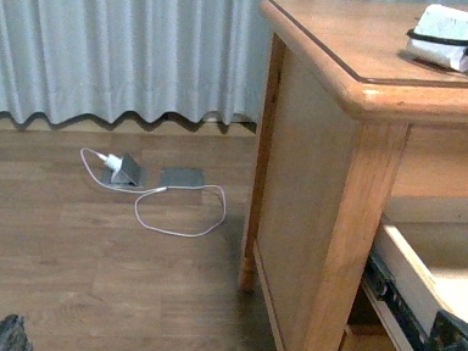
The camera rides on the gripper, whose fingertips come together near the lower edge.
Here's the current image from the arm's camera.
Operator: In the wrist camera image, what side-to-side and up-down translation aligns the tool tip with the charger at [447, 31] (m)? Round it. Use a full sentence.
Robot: In the wrist camera view, aligning the jaws with the charger at [447, 31] takes a move of 0.19m to the right and 0.02m up.
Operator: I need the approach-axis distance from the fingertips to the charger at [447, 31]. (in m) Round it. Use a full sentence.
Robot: Measured along the approach axis, the fingertips are short of the charger at [447, 31] by 0.30m.
